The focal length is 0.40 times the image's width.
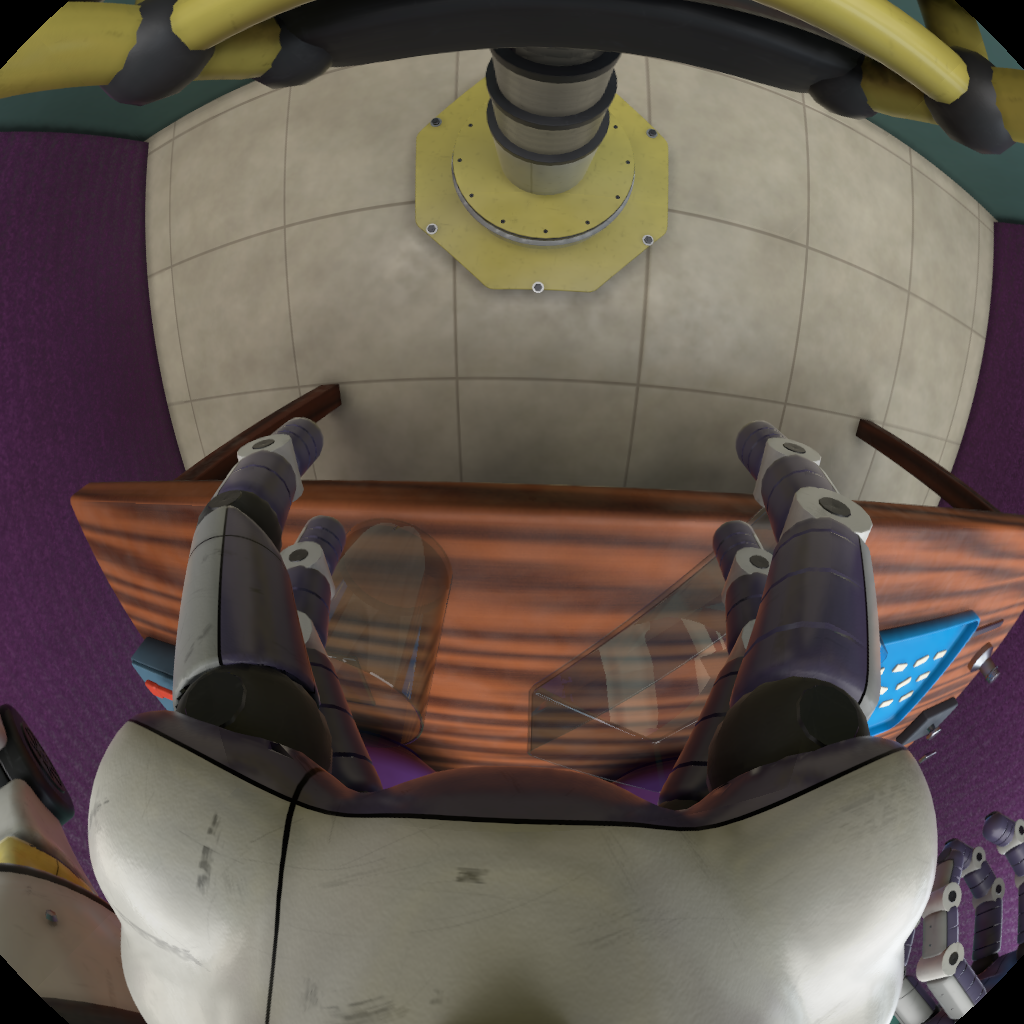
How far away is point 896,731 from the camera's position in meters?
0.531

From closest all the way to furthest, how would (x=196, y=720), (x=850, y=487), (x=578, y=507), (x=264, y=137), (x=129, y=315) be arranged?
1. (x=196, y=720)
2. (x=578, y=507)
3. (x=264, y=137)
4. (x=129, y=315)
5. (x=850, y=487)

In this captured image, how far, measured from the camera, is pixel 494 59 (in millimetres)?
217

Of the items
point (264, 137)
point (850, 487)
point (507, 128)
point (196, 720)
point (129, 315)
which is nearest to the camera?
point (196, 720)

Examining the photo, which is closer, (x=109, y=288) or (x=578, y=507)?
(x=578, y=507)

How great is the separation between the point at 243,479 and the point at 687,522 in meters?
0.273

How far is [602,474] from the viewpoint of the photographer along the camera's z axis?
3.546ft

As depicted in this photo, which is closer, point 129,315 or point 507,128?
point 507,128

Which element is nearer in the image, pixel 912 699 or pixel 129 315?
pixel 912 699

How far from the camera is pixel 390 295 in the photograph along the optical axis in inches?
33.80

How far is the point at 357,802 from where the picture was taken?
1.56 inches

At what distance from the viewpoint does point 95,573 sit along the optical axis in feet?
2.361

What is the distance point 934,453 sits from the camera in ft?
3.073

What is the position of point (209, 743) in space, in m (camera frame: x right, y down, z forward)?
(-0.040, 0.030, 0.037)

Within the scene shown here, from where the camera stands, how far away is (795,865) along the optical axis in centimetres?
2.5

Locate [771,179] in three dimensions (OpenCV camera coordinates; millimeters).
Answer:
(646, -828, 625)

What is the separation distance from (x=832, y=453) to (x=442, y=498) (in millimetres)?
1274

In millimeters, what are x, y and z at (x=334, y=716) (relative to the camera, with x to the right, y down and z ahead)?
(-57, 65, 111)

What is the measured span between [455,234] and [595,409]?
1.777ft

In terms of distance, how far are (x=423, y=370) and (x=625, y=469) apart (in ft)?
1.930

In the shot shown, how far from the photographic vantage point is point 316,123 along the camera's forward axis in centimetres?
60.1

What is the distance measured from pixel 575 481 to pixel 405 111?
3.533 ft

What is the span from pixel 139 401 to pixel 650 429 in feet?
5.061
